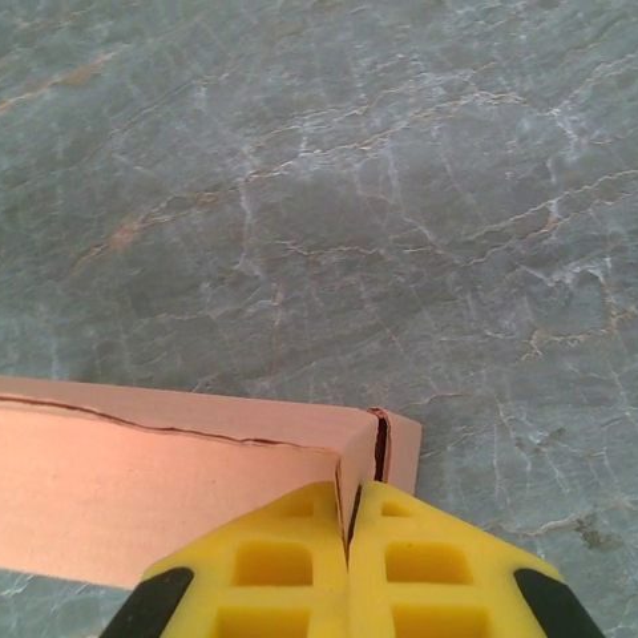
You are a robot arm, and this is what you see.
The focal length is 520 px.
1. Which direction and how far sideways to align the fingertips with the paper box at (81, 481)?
left 5.9 cm
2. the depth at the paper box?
11.2 cm
